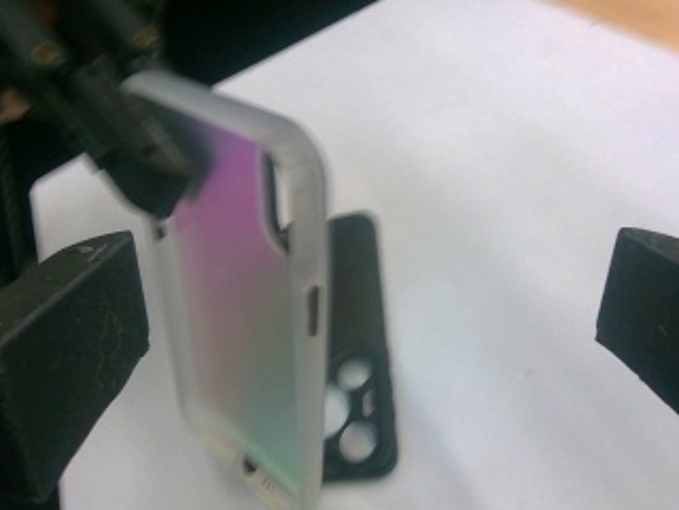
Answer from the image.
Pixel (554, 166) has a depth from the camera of 30.3 centimeters.
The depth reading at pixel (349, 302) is 26.6 centimeters.
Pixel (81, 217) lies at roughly 39.6 centimeters from the camera.
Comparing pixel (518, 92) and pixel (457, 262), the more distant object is pixel (518, 92).
